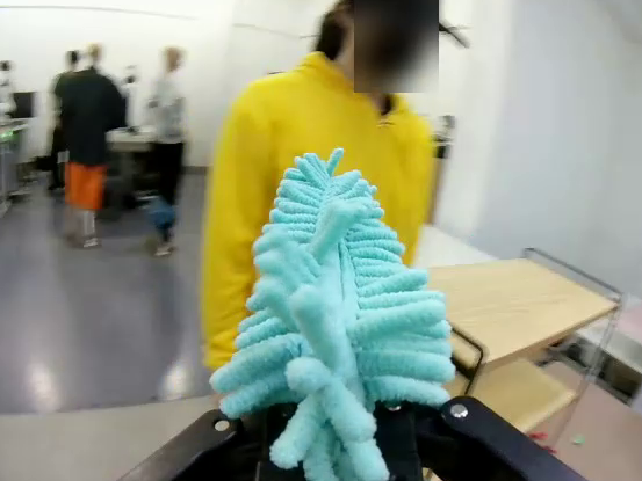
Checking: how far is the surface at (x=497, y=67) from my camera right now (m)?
Close to 1.86 m.
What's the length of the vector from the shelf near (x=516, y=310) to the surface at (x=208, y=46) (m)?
I'd say 5.77 m.
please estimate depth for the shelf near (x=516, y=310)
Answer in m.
It's 0.46 m away.
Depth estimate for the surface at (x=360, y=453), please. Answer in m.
Its depth is about 0.08 m.
